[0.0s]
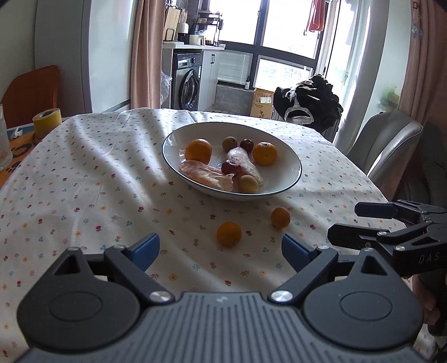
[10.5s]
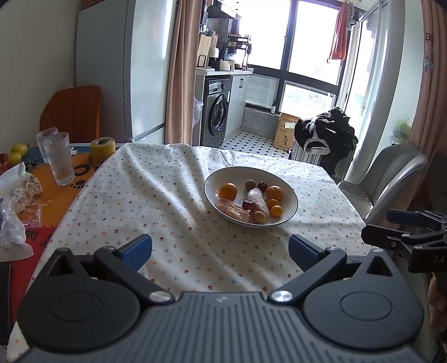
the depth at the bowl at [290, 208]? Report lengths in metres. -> Approximately 0.432 m
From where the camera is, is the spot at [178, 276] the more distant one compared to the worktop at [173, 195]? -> No
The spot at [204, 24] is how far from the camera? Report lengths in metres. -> Approximately 1.398 m
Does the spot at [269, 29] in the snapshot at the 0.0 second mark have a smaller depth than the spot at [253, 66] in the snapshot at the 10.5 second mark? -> Yes
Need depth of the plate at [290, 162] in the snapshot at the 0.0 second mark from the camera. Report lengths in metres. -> Approximately 0.314 m
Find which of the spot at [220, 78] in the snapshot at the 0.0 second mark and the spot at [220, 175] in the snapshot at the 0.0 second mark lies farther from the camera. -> The spot at [220, 78] in the snapshot at the 0.0 second mark
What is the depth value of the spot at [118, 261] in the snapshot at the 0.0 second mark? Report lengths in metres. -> Approximately 0.077 m
